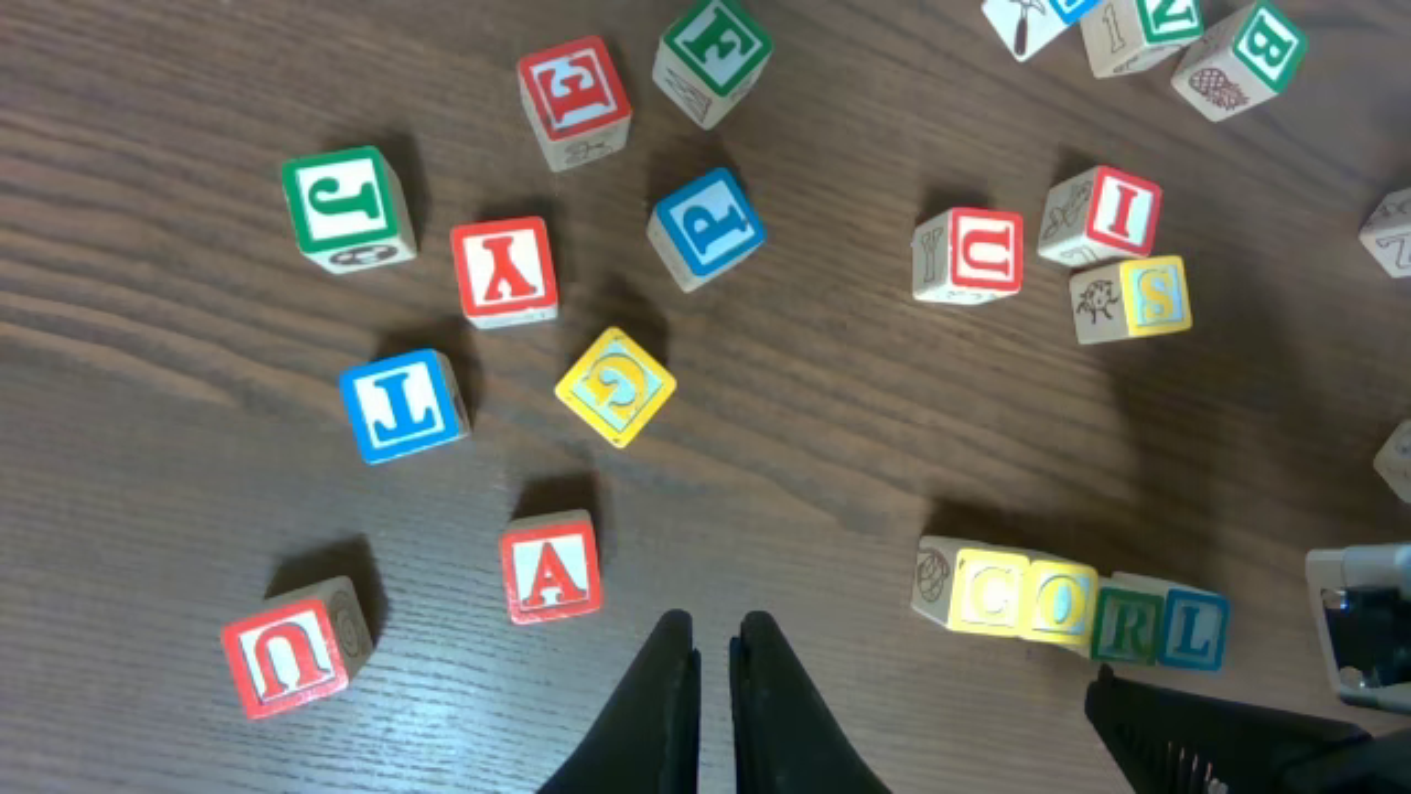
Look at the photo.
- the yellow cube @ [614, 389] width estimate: 30mm.
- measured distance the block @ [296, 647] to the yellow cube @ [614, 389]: 125mm.
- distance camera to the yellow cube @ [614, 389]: 237mm.
